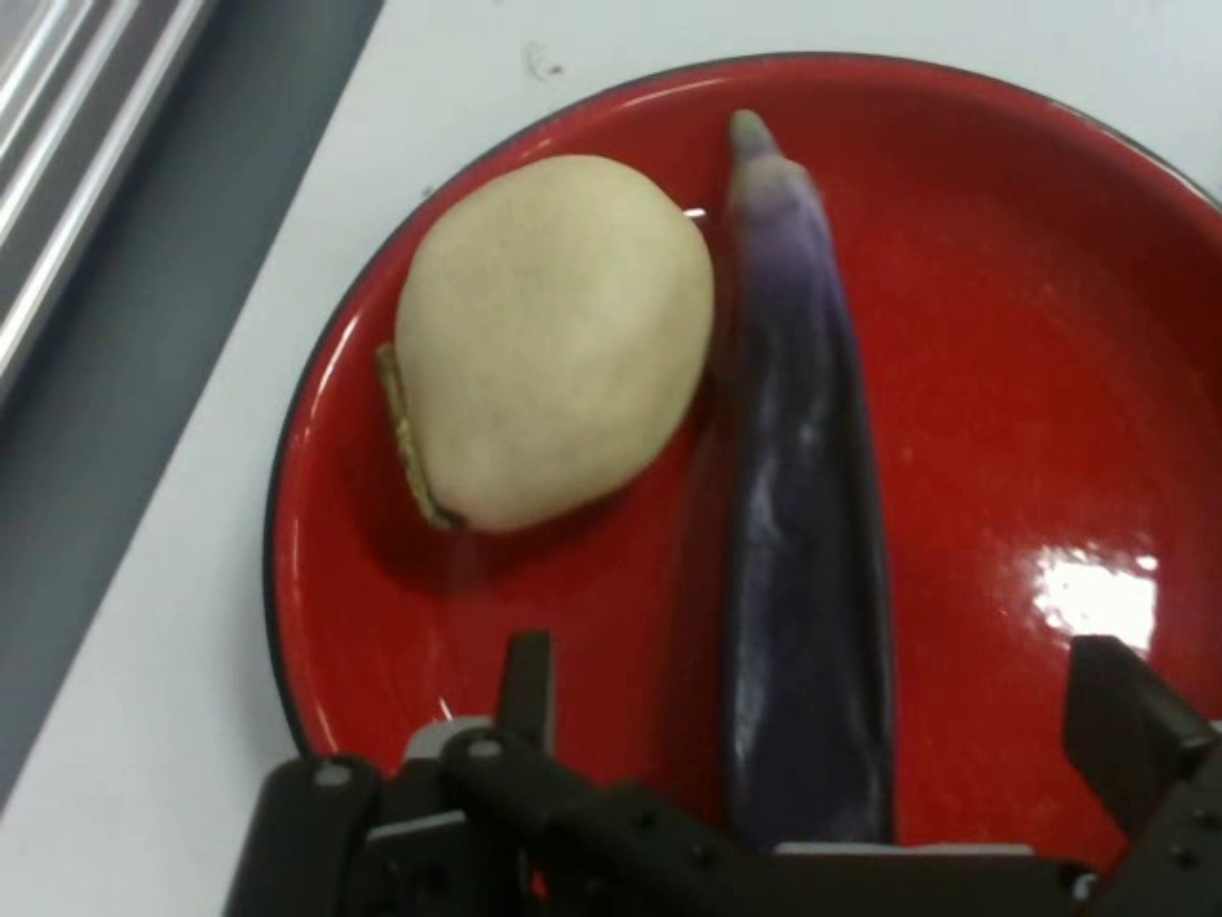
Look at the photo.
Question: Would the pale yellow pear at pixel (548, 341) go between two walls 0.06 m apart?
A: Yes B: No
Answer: B

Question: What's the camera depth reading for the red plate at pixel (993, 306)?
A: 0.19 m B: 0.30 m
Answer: B

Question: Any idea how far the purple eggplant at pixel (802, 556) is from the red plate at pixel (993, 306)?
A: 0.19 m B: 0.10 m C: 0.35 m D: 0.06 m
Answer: B

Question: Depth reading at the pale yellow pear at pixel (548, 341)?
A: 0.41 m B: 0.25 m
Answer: B

